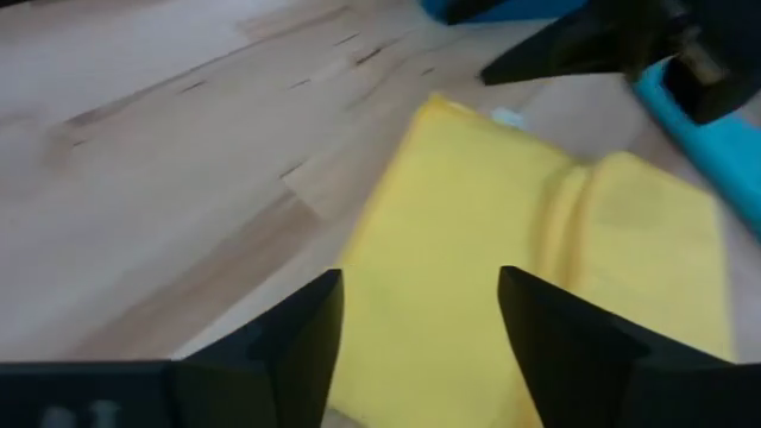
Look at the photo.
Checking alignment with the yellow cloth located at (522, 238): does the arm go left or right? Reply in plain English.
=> Easy: right.
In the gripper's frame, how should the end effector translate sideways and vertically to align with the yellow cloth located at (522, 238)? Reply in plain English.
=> You'd move 66 mm to the right and 27 mm down.
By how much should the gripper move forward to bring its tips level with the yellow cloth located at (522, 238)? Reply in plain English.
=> 99 mm in the pointing direction.
